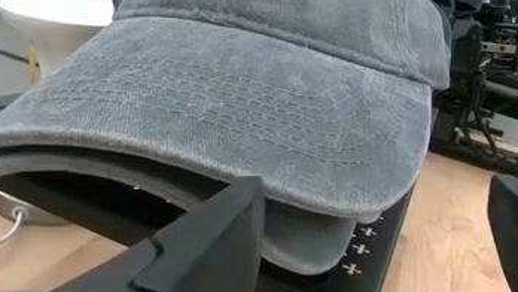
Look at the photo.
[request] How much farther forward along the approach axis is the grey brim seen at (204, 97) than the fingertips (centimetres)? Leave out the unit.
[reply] 3
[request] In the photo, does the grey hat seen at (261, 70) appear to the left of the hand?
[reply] Yes
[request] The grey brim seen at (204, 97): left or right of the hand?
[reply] left
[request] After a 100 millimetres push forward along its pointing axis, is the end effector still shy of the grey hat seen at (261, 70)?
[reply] No
